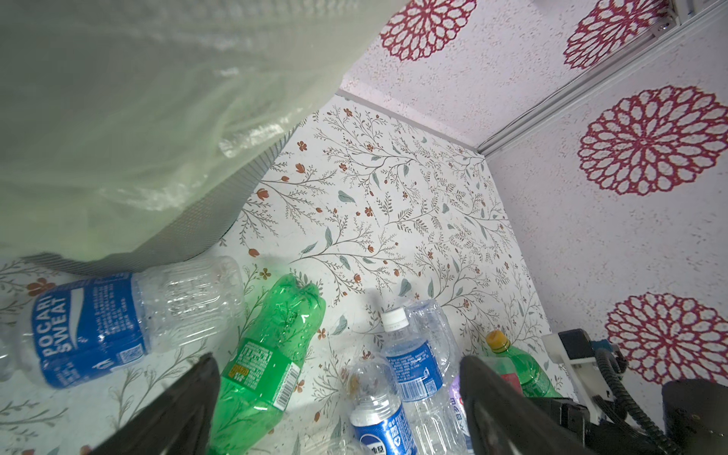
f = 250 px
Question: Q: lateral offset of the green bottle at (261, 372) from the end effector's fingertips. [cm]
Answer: Compared with the fingertips, the green bottle at (261, 372) sits off to the side by 7 cm to the left.

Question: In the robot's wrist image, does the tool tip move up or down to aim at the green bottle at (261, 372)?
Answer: In the gripper's camera frame, the direction toward the green bottle at (261, 372) is down.

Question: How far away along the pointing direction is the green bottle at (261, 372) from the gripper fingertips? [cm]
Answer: Measured along the approach axis, the fingertips are short of the green bottle at (261, 372) by 7 cm.

